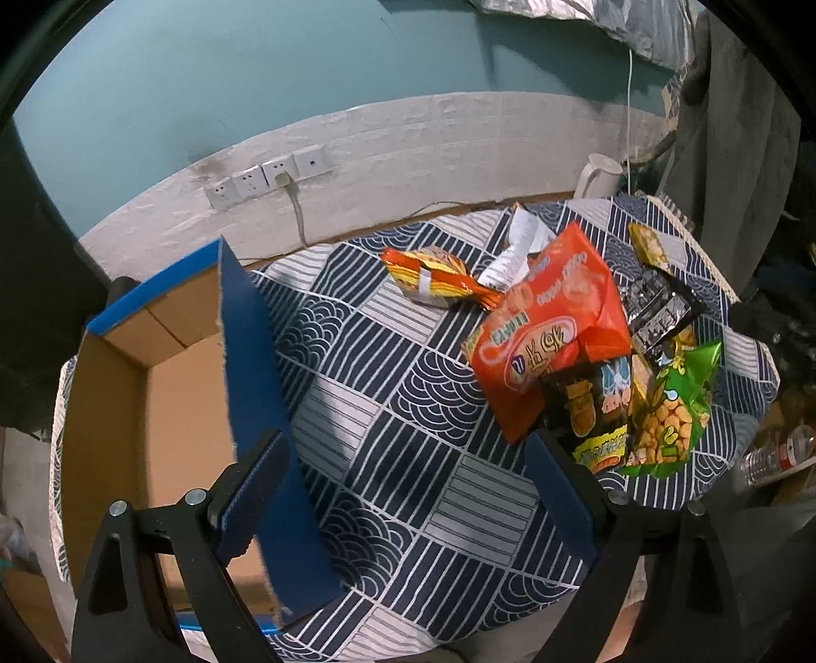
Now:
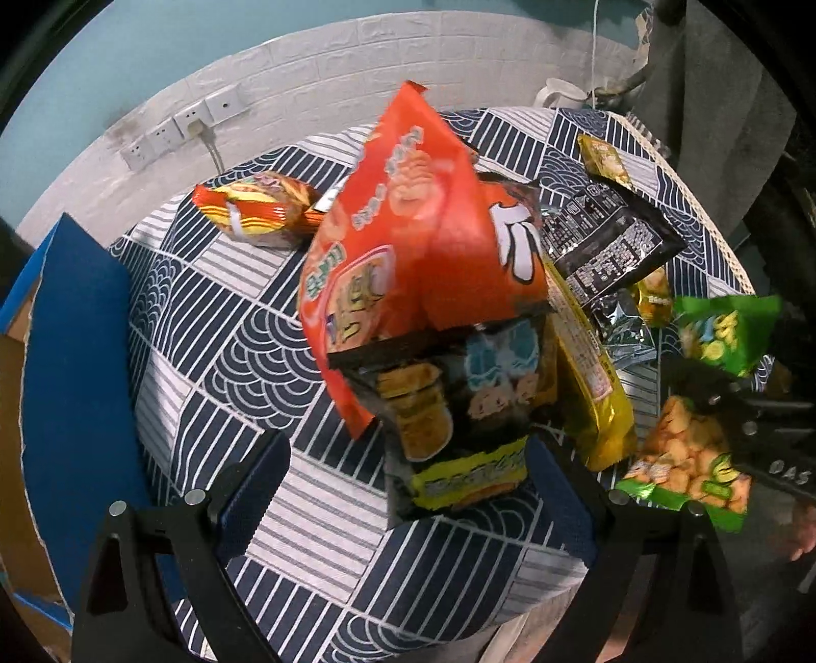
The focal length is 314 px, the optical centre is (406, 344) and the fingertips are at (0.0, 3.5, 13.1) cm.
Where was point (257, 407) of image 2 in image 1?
[437, 423]
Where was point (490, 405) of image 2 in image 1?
[611, 405]
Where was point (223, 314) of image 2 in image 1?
[398, 353]
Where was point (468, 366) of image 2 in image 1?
[603, 382]
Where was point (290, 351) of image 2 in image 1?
[458, 384]
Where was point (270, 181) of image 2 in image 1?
[442, 256]
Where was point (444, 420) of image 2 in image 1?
[592, 412]
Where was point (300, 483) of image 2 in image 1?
[474, 477]
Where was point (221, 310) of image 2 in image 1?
[396, 350]
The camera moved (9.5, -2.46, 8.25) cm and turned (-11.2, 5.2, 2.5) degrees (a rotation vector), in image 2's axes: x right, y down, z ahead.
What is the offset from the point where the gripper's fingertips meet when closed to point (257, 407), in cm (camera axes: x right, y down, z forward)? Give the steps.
In image 1: (437, 423)
Lens distortion: too large to triangulate
Estimated depth: about 17.3 cm
Right of the camera: about -9.0 cm
Down from the camera: about 3.8 cm
Offset = (right, down, depth) - fingertips = (-9.0, 3.8, 17.3) - (0.0, 3.5, 13.1) = (-9.0, 0.3, 4.2) cm
Between the fingers? no
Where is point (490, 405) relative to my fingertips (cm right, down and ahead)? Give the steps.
In image 1: (611, 405)
Lens distortion: too large to triangulate
Estimated depth: about 11.9 cm
Right of the camera = (x - centre x) * depth / focal length = (490 - 406) * 11.9 / 314 = 3.2 cm
Down from the camera = (y - centre y) * depth / focal length = (405 - 344) * 11.9 / 314 = 2.3 cm
Offset = (right, down, depth) - fingertips = (3.2, 2.3, 11.9) - (0.0, 3.5, 13.1) = (3.2, -1.2, -1.2) cm
Between the fingers? maybe
